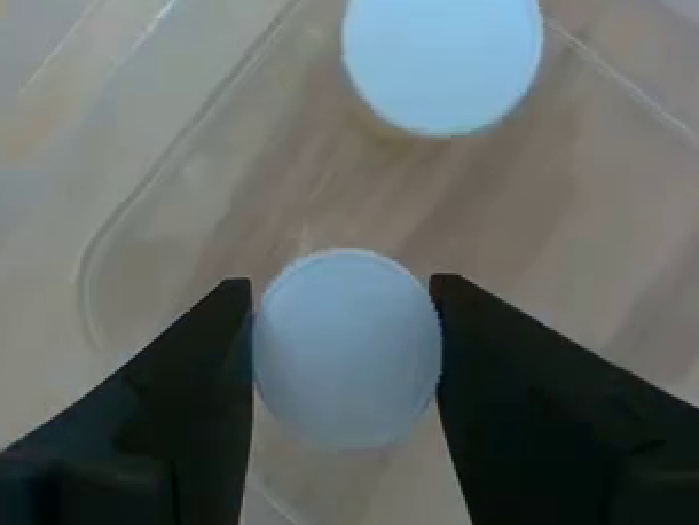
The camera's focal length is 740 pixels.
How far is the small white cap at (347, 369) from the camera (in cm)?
9.9
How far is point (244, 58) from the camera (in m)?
0.165
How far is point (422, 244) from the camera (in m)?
0.162
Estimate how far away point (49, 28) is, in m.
0.168
